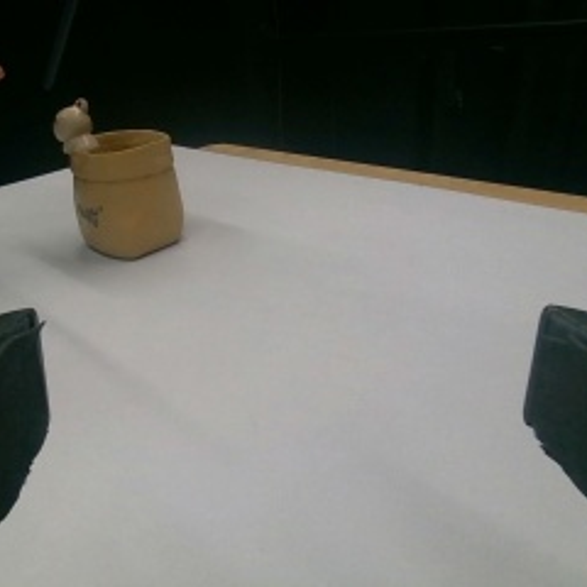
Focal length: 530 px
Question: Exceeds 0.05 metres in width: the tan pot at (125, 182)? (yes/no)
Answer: yes

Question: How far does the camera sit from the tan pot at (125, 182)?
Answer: Around 35.7 centimetres.

